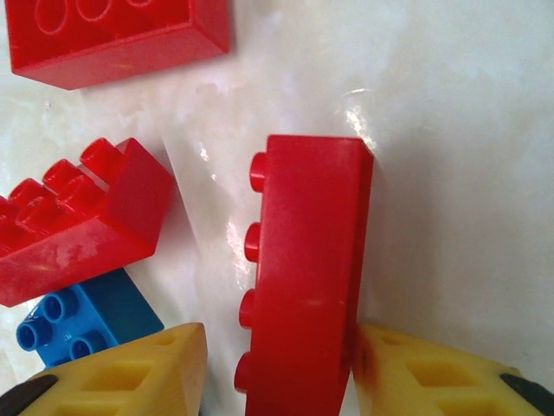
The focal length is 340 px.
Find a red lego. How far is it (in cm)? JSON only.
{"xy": [72, 229], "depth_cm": 8.3}
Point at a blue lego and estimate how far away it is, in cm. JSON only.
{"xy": [102, 312], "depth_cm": 10.3}
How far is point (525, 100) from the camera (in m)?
0.079
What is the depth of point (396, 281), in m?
0.091
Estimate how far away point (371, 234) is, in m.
0.093
